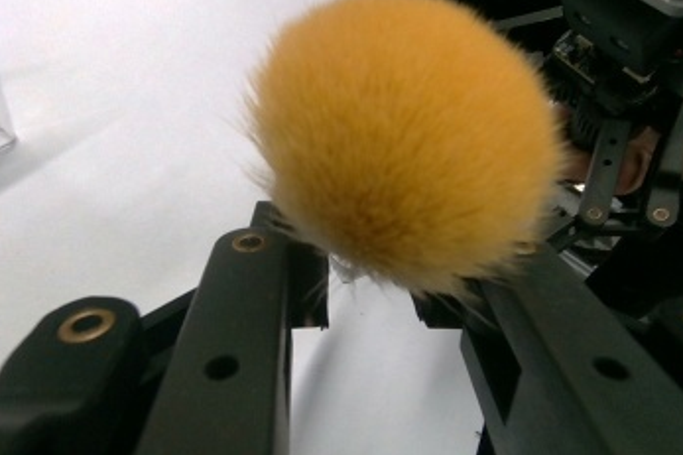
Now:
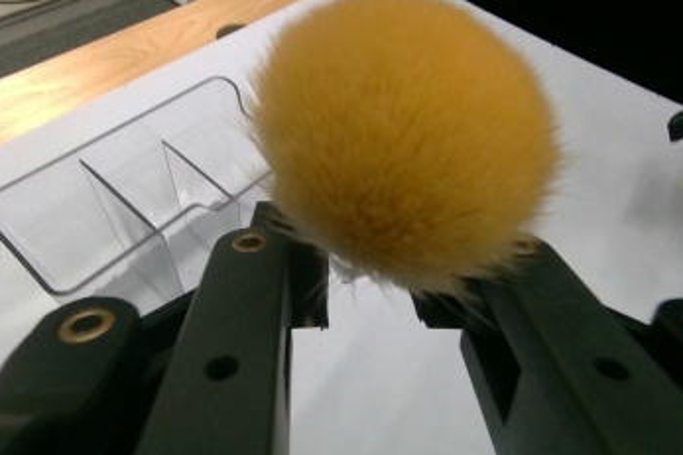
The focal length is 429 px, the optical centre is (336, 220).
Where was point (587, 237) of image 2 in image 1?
hidden
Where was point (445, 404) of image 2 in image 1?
hidden
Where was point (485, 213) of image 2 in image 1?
moved
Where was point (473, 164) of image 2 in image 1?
moved
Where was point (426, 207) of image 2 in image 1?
moved
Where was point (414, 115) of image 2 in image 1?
moved
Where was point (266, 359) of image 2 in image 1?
on the gripper
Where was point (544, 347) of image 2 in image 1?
on the gripper
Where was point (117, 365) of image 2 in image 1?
on the gripper
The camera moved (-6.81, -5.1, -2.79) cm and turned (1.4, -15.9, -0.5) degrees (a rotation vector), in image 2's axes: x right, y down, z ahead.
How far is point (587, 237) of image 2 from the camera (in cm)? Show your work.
Same point in image 1: hidden, so can't triangulate
Depth ≈ 33.4 cm
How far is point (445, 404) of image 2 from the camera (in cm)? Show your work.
Same point in image 1: hidden, so can't triangulate
Depth ≈ 24.6 cm
